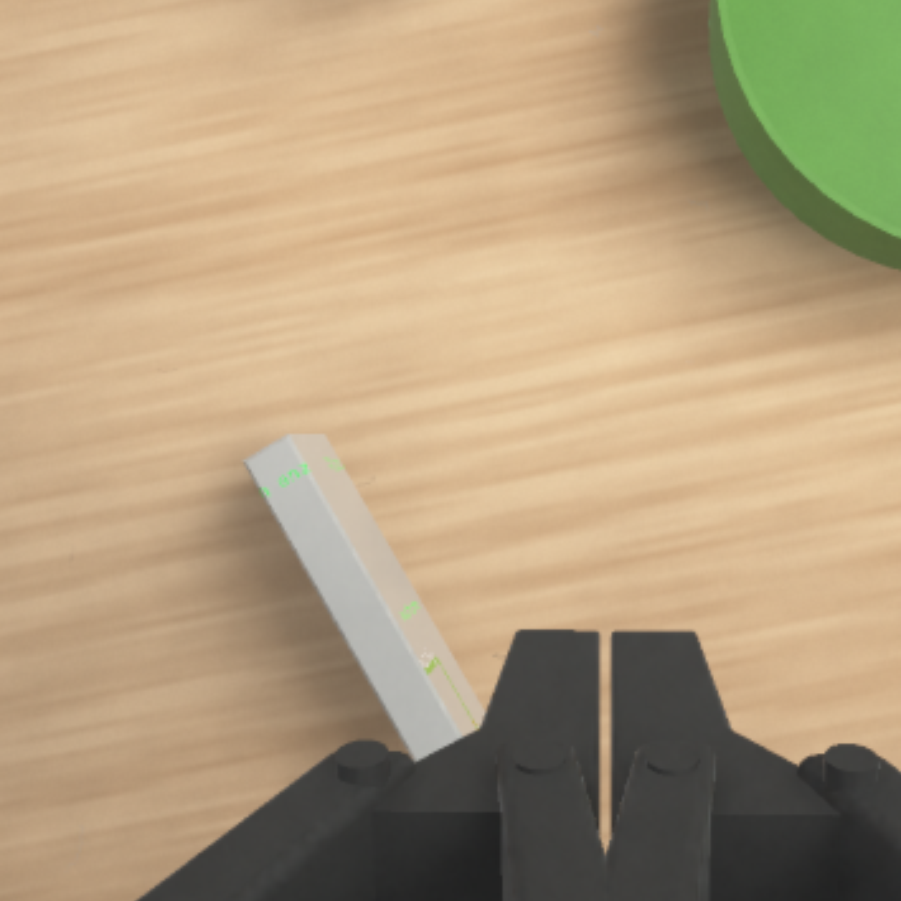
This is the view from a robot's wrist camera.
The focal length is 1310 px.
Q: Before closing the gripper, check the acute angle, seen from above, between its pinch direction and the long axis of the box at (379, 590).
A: 59 deg
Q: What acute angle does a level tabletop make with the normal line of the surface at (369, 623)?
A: 90 deg
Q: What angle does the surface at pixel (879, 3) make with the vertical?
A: 90 deg
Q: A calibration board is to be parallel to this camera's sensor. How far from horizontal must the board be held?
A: 7 deg
